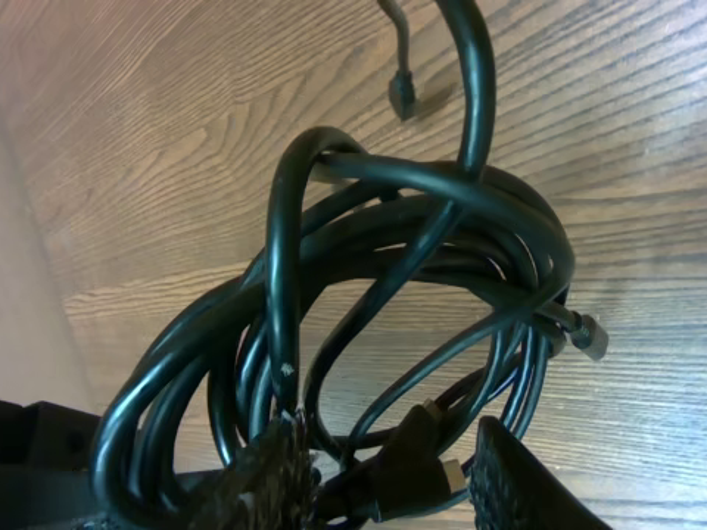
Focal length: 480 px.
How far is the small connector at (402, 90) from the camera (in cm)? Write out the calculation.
Actual span ≈ 2.7 cm
Edges: (402, 72), (402, 119)
Span in pixels = 119 - 72 = 47 px
Distance = focal length · actual span / span in pixels = 480 · 2.7 / 47 = 27.6 cm
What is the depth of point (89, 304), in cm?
65.6
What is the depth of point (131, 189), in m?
0.512
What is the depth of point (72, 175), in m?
0.593
